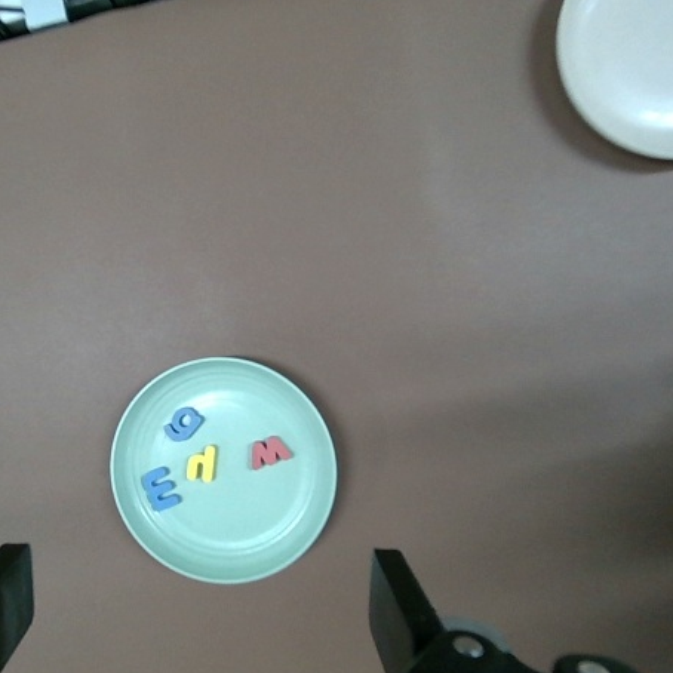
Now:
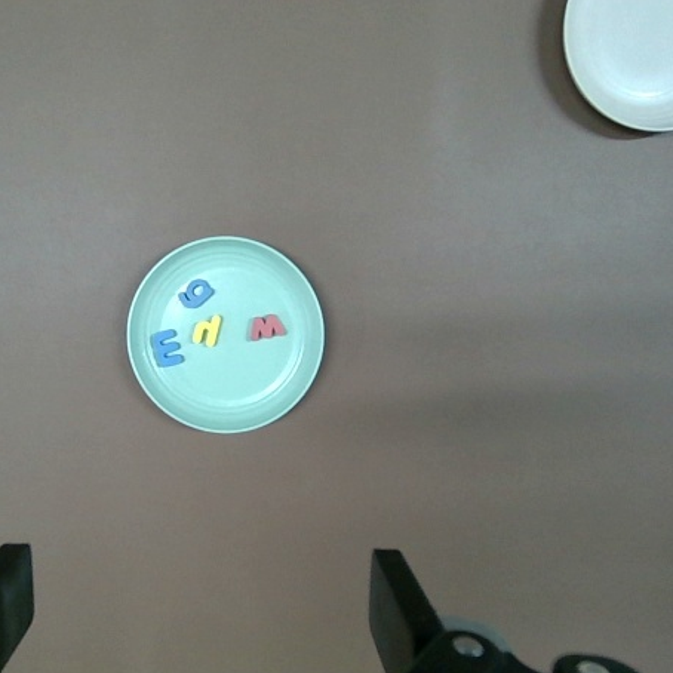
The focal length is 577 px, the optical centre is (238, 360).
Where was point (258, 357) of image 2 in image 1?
[265, 487]
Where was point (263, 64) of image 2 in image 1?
[222, 163]
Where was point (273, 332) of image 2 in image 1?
[277, 457]
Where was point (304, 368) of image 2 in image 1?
[320, 494]
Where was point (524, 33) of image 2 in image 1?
[514, 76]
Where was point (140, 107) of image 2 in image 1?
[98, 231]
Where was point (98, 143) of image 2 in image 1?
[59, 275]
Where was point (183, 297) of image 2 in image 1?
[169, 429]
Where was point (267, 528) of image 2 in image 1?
out of view
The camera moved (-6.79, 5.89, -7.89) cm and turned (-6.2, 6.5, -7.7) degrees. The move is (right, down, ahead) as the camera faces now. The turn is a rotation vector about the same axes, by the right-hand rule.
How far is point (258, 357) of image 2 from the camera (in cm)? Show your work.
In image 1: (265, 487)
Lens distortion: small
With the camera's turn undone = (265, 487) rotated by (6.2, -6.5, 7.7) degrees = (187, 421)
Parallax in x = 187 - 258 = -71 px
Pixels from centre = 187 - 238 = -51 px
Depth = (focal length * move right - pixels from centre * move ahead) / parallax = (577 * (-6.79) - (-51) * (-7.89)) / (-71) = (-3917.83 - 402.39) / (-71) = -4320.22 / (-71) = 60.8 cm
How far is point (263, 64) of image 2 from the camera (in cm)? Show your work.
In image 1: (222, 163)
Lens distortion: small
With the camera's turn undone = (222, 163) rotated by (6.2, -6.5, 7.7) degrees = (186, 84)
Parallax in x = 186 - 263 = -77 px
Pixels from centre = 186 - 238 = -52 px
Depth = (focal length * move right - pixels from centre * move ahead) / parallax = (577 * (-6.79) - (-52) * (-7.89)) / (-77) = (-3917.83 - 410.28) / (-77) = -4328.11 / (-77) = 56.2 cm
